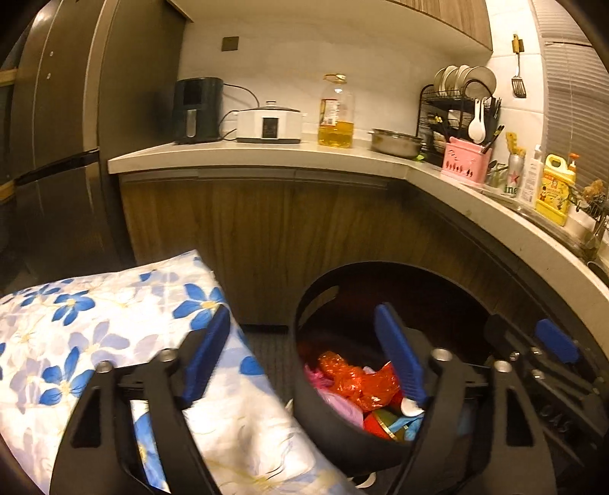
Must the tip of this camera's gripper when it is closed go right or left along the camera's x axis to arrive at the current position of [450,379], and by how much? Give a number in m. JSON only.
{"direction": "right", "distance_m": 0.048}

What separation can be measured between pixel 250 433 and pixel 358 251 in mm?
703

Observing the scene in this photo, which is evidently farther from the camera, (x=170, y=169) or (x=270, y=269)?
(x=270, y=269)

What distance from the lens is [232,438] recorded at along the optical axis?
0.148m

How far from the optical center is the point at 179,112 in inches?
29.68

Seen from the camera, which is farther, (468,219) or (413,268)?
(468,219)

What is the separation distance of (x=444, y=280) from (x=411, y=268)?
0.157 feet

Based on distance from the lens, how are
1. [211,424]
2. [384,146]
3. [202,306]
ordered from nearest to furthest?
[211,424] → [202,306] → [384,146]

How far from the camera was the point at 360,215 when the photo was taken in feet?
2.413

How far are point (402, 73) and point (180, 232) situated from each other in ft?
4.360

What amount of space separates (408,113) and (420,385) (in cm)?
137.8

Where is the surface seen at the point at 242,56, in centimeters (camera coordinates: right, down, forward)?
(-30.3, -96.9, 85.6)

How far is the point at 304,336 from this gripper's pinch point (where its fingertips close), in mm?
137

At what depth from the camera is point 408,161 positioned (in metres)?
0.785

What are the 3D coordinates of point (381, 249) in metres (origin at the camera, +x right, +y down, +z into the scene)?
(0.280, -0.001, 0.801)

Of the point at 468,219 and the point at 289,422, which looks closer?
the point at 289,422

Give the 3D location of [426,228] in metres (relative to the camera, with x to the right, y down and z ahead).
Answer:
(0.341, -0.058, 0.587)

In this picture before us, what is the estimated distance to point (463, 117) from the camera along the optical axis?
2.317 ft

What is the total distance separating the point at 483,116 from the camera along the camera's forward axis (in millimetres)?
627

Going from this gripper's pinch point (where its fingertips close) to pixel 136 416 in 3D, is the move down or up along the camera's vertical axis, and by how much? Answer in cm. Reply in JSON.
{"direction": "down", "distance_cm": 12.0}

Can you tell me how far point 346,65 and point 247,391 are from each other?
4.363 ft

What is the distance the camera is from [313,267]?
0.821 metres

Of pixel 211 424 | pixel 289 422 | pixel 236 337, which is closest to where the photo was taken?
pixel 211 424

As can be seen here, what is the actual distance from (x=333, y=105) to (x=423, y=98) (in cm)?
61.0

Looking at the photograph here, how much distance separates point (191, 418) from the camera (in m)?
0.155

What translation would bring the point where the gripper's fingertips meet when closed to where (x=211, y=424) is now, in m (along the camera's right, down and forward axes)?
(-0.082, 0.121, 0.025)

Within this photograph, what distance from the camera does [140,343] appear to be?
218 millimetres
